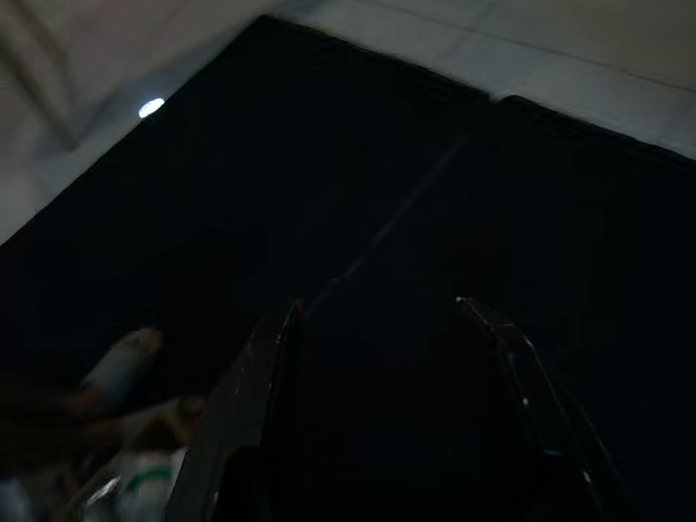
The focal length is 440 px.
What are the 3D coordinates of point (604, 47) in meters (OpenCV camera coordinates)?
(0.568, -0.477, 0.968)

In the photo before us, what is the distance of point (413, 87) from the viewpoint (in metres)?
1.04

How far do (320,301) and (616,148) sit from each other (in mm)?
653

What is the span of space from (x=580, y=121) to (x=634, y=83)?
0.505ft

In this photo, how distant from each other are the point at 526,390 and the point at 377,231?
0.80 m

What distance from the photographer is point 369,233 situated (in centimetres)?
87.2

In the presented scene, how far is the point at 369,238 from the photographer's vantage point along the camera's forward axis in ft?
2.84

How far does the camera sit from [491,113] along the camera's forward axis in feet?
3.10

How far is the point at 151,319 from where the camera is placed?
0.91 meters

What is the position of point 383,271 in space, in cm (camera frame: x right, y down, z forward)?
(6.0, 2.3, 82.5)

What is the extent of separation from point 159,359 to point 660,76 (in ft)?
3.92

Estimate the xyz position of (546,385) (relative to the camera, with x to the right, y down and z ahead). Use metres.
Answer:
(0.033, 0.021, 0.073)

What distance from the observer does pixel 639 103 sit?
0.89 meters

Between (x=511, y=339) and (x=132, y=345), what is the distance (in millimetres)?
923

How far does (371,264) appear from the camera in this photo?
83.8 centimetres

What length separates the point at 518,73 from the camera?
3.240 ft

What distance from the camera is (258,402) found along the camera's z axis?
0.07 metres
